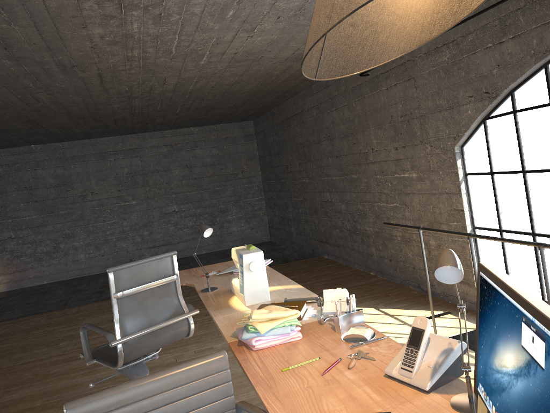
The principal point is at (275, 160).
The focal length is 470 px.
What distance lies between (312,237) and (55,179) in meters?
5.07

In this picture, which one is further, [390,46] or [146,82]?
[146,82]

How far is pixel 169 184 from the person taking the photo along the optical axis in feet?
31.5

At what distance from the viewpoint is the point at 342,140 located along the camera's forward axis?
5981 mm

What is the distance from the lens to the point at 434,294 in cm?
450

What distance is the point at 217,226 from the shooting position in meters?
9.82

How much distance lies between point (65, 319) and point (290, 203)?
13.3ft

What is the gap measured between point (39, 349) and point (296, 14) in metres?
4.00

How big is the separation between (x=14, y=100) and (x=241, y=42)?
2.63 meters

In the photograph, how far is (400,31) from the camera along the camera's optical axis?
1149 mm

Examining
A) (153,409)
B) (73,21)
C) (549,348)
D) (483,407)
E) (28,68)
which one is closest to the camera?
(549,348)

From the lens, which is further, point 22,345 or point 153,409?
point 22,345

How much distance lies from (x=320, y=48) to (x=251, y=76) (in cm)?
445

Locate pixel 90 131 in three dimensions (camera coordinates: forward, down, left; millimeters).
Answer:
(8156, -497, 3174)

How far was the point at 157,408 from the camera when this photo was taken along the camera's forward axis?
54.9 inches

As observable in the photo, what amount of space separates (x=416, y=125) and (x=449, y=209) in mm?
831

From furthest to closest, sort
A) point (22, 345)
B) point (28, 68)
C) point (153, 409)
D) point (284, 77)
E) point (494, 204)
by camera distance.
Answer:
point (494, 204), point (284, 77), point (22, 345), point (28, 68), point (153, 409)

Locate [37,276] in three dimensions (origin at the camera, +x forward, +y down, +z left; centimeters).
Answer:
(883, 216, 443)

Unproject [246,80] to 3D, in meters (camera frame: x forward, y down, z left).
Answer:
(5.71, -0.96, 0.34)

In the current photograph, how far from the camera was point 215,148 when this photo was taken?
9.90 meters

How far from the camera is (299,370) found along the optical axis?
1.58 m

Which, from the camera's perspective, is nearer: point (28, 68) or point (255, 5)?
point (255, 5)

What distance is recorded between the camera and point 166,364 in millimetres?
3767
